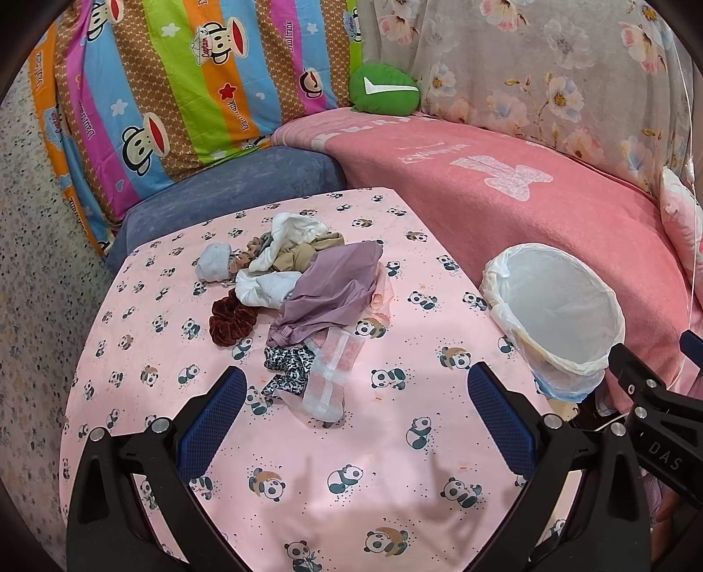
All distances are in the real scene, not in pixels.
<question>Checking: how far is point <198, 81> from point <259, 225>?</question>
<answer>70.4 centimetres</answer>
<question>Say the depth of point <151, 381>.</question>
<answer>25.7 centimetres</answer>
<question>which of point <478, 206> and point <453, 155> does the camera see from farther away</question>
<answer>point <453, 155></answer>
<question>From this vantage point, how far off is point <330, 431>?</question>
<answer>22.4 centimetres</answer>
